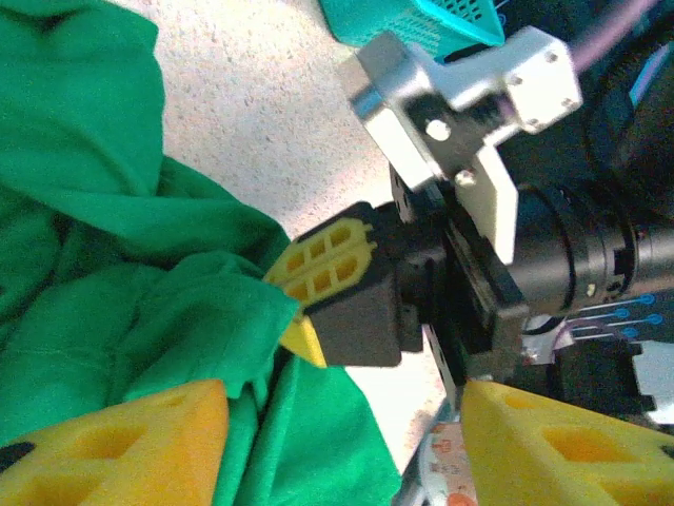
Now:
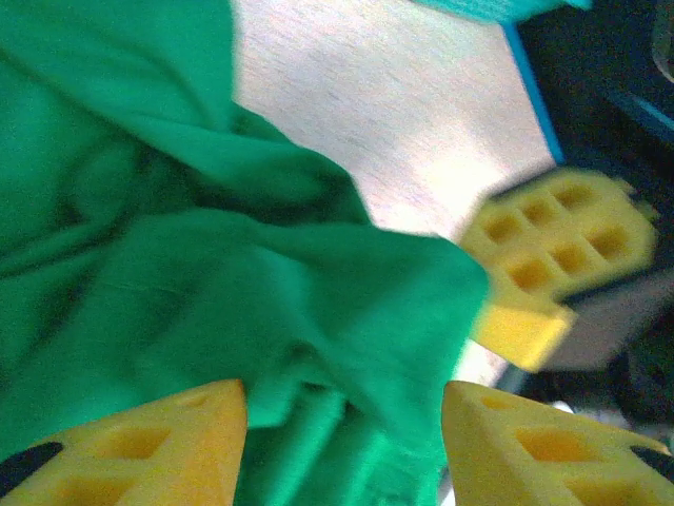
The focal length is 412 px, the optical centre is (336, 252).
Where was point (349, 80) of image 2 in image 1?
[281, 124]
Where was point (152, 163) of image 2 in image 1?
[70, 230]
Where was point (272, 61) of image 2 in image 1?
[203, 112]
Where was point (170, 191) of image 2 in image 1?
[94, 255]
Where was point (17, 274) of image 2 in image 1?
out of view
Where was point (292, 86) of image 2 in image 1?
[224, 135]
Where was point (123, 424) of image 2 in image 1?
on the gripper
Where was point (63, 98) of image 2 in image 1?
out of view
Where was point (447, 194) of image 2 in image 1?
hidden
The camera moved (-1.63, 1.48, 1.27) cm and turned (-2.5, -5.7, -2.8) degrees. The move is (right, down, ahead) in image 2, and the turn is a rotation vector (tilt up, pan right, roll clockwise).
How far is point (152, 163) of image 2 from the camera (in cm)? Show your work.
Same point in image 1: (70, 230)
Lens distortion: small
Corrected for the turn = (70, 230) rotated by (2.5, 5.7, 2.8) degrees = (126, 202)
Parallax in y = 202 - 163 = 39 px
Pixels from centre = 202 - 252 = -50 px
Depth = (focal length * move down - pixels from centre * move ahead) / parallax = (412 * 1.48 - (-50) * 1.27) / 39 = (609.76 - (-63.5)) / 39 = 673.26 / 39 = 17.3 cm
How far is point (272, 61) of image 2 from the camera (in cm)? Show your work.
Same point in image 1: (203, 112)
Lens distortion: small
Corrected for the turn = (203, 112) rotated by (2.5, 5.7, 2.8) degrees = (253, 90)
Parallax in y = 90 - 61 = 29 px
Pixels from centre = 90 - 252 = -162 px
Depth = (focal length * move down - pixels from centre * move ahead) / parallax = (412 * 1.48 - (-162) * 1.27) / 29 = (609.76 - (-205.74)) / 29 = 815.5 / 29 = 28.1 cm
